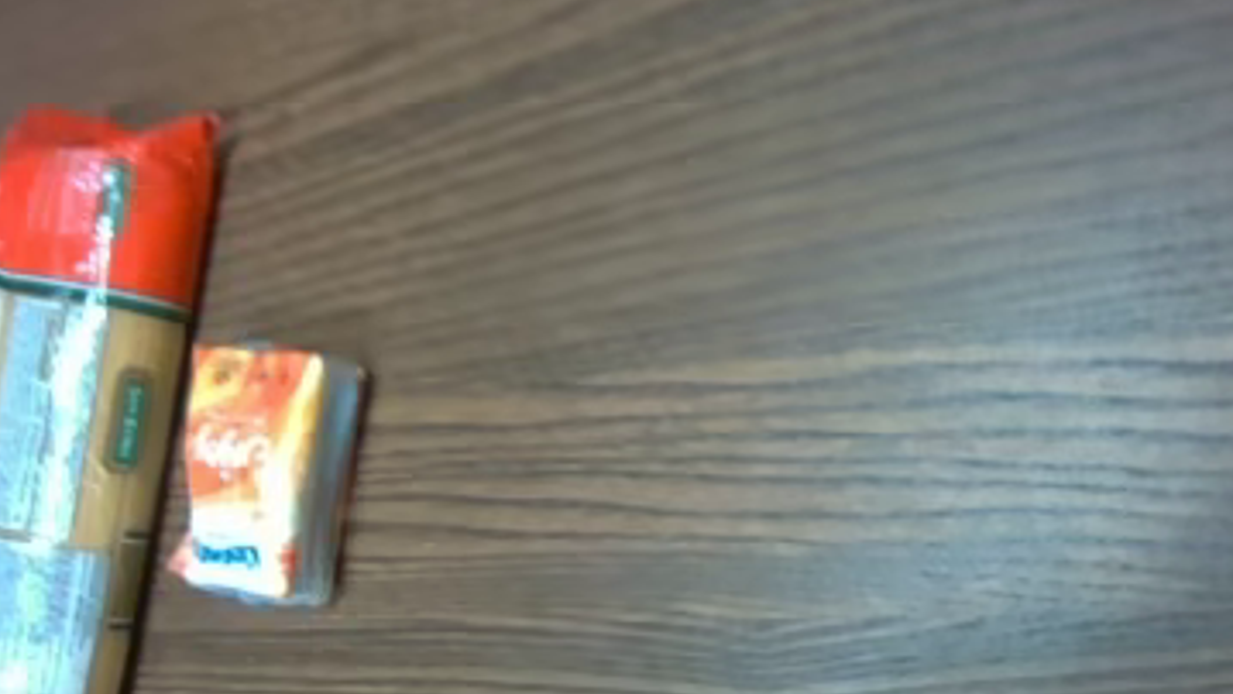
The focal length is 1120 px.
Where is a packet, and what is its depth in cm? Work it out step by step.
Position in the image: (269, 413)
Opposite edges: (248, 598), (281, 349)
Span in pixels = sqrt((281 - 248)**2 + (598 - 349)**2) = 251 px
Real span ~ 7.5 cm
Distance = focal length * real span / span in pixels = 1120 * 7.5 / 251 = 33.5 cm
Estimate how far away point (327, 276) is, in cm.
36.7
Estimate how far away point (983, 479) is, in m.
0.29
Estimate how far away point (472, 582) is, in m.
0.34
